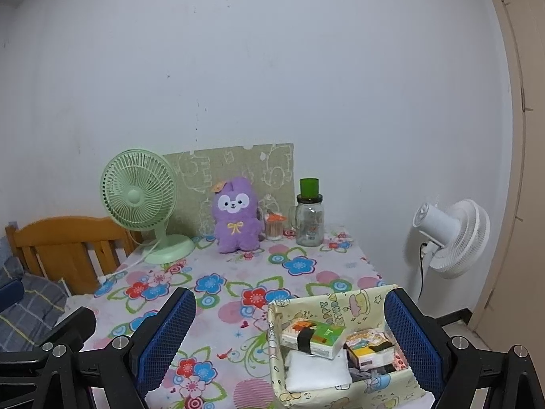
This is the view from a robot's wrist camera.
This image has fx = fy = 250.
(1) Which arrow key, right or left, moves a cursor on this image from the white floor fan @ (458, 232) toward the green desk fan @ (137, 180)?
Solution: Left.
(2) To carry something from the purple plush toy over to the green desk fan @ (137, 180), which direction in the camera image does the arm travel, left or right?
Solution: Left.
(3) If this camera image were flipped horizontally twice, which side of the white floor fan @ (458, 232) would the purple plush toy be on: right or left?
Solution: Left.
